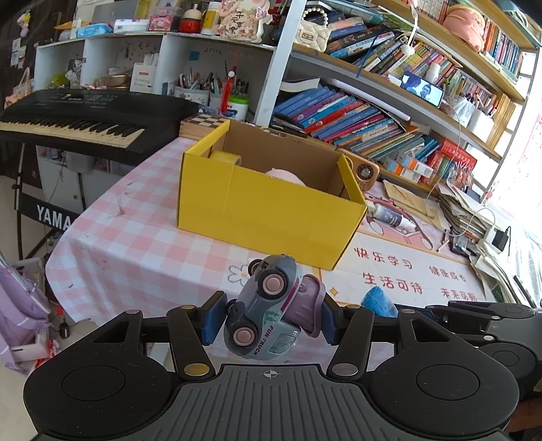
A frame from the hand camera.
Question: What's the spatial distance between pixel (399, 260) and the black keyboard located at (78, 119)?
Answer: about 0.93 metres

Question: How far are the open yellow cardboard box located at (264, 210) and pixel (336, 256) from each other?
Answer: about 0.12 metres

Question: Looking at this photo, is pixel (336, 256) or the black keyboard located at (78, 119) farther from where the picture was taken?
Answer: the black keyboard located at (78, 119)

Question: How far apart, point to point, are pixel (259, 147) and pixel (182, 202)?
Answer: about 0.22 metres

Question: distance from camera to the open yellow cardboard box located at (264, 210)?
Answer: about 0.32 metres

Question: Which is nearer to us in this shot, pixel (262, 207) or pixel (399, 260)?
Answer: pixel (262, 207)

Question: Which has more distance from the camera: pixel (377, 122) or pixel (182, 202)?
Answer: pixel (377, 122)

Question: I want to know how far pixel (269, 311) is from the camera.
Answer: about 0.12 metres

